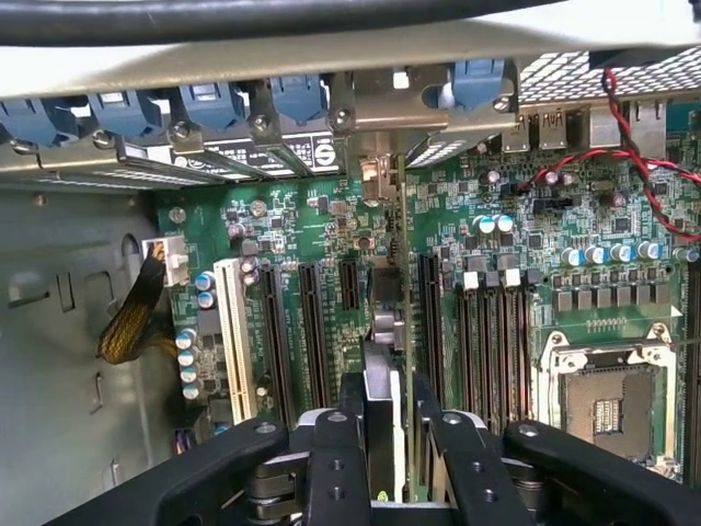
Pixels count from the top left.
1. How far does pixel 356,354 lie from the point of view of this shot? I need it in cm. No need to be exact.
approx. 23 cm
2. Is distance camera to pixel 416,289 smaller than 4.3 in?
no
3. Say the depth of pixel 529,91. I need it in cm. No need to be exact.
approx. 16 cm
